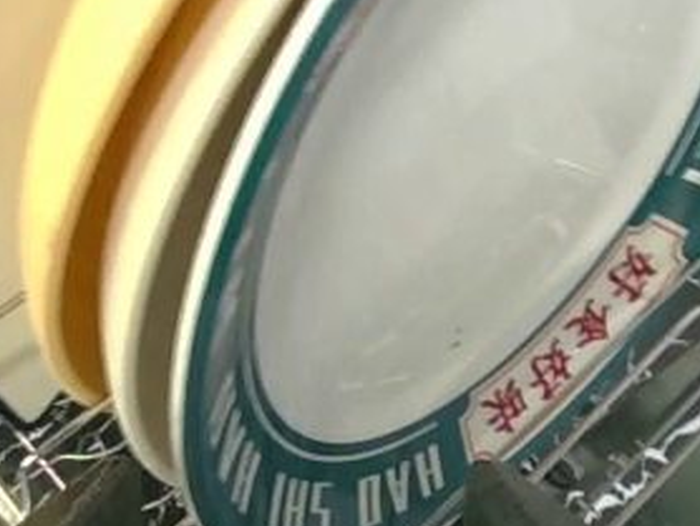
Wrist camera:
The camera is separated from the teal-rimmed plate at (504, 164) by 21.9 cm.
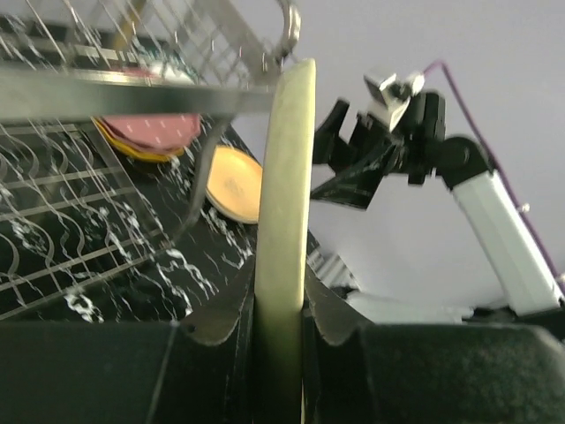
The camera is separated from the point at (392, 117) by 44.1 cm.
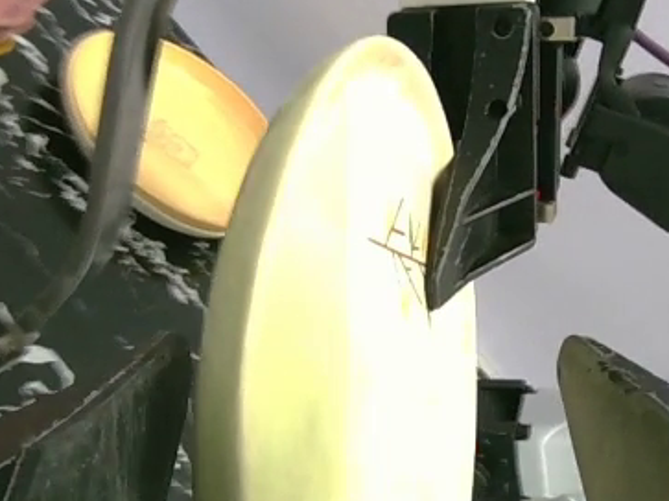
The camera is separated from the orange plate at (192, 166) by 60.7 cm.
